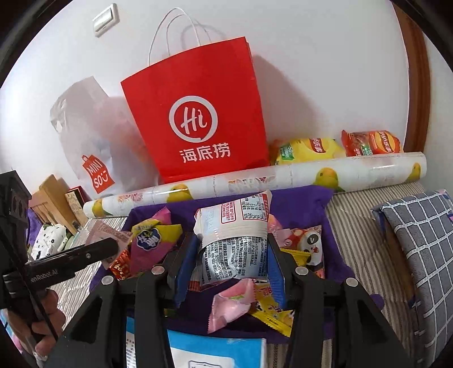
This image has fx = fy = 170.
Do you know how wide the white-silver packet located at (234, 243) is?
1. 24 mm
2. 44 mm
2
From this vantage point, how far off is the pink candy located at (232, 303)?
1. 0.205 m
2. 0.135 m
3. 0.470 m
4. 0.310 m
2
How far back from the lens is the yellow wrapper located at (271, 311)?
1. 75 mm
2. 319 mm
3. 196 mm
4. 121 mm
4
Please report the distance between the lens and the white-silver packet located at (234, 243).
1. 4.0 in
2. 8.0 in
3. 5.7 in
1
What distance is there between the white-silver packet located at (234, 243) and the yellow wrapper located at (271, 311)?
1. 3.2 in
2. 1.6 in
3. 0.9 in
1
